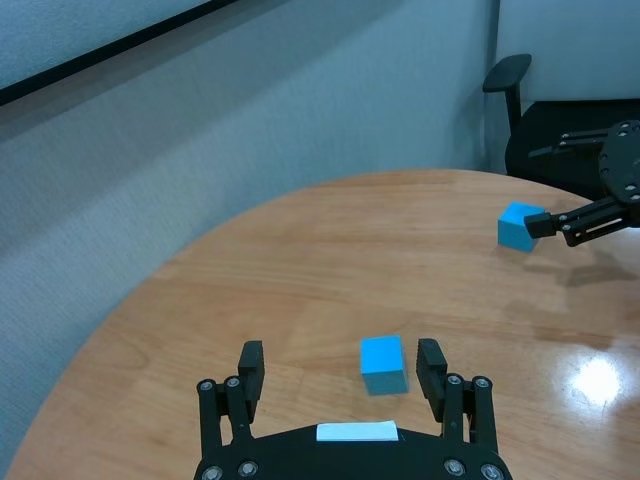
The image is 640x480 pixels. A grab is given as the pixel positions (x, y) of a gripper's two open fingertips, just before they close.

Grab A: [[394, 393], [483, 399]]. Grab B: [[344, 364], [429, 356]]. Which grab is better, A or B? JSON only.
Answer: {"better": "B", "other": "finger_hits_object"}

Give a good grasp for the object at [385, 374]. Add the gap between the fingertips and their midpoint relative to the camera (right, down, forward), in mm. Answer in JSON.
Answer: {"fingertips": [[353, 374], [421, 368]], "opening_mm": 52, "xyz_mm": [54, 97, 299]}

